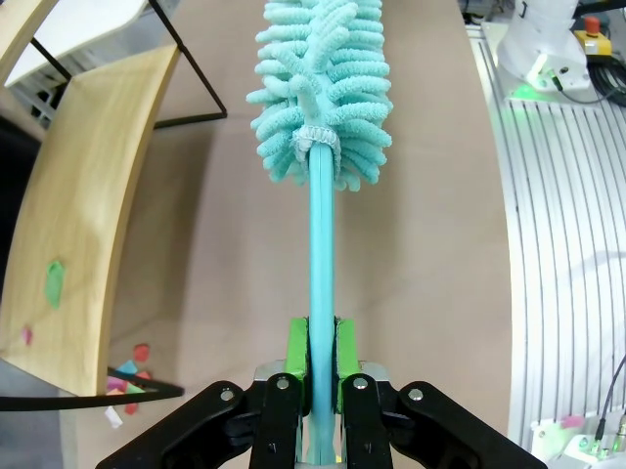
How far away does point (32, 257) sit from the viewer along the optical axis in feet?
1.002

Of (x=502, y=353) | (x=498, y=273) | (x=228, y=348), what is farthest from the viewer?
(x=228, y=348)

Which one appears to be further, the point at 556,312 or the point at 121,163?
the point at 556,312

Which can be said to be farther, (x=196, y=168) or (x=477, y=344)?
(x=196, y=168)

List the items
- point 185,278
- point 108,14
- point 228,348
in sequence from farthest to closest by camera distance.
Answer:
point 108,14, point 185,278, point 228,348

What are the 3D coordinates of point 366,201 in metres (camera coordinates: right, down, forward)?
(0.059, -0.047, 0.430)

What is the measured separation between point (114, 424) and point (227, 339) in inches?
9.00

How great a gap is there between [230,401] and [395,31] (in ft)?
1.940

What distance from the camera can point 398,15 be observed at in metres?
0.521

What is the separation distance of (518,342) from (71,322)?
0.585 metres

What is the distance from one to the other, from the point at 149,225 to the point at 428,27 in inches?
21.60

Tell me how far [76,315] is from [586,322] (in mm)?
694

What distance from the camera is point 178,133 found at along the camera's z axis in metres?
0.520

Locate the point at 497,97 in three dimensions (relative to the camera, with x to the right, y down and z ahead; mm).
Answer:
(355, -284, 602)

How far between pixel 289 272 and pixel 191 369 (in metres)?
0.177

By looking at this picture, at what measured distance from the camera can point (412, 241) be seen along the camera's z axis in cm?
40.7

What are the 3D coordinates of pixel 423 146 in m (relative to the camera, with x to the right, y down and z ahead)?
(0.137, -0.124, 0.440)

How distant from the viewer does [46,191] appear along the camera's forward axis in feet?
1.078

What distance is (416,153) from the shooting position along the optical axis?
0.438 metres

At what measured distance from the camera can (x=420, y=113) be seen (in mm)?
455

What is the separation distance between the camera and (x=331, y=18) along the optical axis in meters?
0.138

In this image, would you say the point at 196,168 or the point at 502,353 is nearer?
the point at 502,353

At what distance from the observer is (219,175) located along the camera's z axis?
1.574ft
